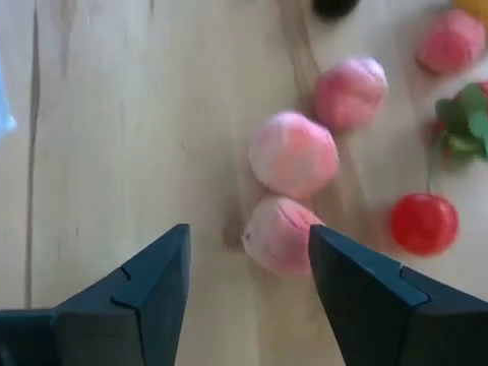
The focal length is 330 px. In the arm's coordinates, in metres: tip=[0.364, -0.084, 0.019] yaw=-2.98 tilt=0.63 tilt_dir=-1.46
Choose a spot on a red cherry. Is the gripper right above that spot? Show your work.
Red cherry: at (424, 214)
Going straight down, the gripper lands at: (253, 242)
Offset right in the picture ≈ 0.064 m
Offset up in the picture ≈ 0.010 m
Picture right, in the arm's axes = (cos(yaw), sin(yaw)) = (cos(-2.98), sin(-2.98)) = (-0.987, -0.161)
Picture up, in the arm's axes = (-sin(yaw), cos(yaw)) = (0.161, -0.987)
Move = offset right × picture right + offset up × picture up = 0.064 × (-0.987, -0.161) + 0.010 × (0.161, -0.987) = (-0.062, -0.020) m
Goal = tip + move = (0.364, -0.084) + (-0.062, -0.020) = (0.302, -0.104) m
Length of the move = √((-0.062)² + (-0.020)²) = 0.065 m
Lined up (within 0.02 m)? 0.065 ≥ 0.02, so no
